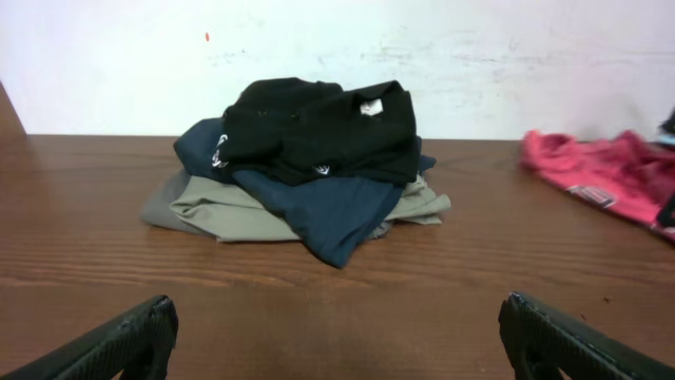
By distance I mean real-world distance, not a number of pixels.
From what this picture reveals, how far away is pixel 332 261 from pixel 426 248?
0.351 feet

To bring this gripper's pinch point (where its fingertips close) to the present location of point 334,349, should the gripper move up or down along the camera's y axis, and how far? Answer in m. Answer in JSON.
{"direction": "down", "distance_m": 0.091}

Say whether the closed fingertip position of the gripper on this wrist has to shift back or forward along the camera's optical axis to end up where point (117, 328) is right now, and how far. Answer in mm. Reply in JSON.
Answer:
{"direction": "back", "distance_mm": 24}

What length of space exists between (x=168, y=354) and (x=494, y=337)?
0.265m

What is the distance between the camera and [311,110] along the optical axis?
39.4 centimetres

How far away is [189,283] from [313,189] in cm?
14.9

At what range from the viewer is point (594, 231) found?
0.400m

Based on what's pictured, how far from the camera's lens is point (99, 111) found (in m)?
0.599

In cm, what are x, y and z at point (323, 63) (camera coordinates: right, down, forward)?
(-2.7, -20.4, 55.1)

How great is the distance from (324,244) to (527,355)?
0.251 meters

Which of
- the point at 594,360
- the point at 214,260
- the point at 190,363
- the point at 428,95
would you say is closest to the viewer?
the point at 594,360

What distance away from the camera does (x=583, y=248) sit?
37.4 centimetres

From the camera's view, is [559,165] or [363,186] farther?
[559,165]

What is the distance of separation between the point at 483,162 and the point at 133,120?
0.608 m

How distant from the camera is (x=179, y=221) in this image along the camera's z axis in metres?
0.387

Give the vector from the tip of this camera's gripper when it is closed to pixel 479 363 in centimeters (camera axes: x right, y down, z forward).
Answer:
(10.7, 9.8, 16.3)

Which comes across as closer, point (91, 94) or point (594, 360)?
point (594, 360)

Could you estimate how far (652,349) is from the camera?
0.269 metres

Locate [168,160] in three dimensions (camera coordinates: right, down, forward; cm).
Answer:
(-27.1, -4.7, 53.8)

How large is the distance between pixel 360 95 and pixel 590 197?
33.2 centimetres

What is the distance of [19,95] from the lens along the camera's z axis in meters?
0.586

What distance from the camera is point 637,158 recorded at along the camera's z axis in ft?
1.589

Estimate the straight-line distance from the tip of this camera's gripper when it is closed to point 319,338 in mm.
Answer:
200

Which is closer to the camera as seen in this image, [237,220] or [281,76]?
[237,220]

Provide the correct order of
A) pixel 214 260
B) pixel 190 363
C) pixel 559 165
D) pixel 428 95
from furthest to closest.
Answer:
1. pixel 428 95
2. pixel 559 165
3. pixel 214 260
4. pixel 190 363

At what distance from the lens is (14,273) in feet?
1.085

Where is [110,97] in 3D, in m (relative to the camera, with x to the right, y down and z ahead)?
(-0.397, -0.161, 0.586)
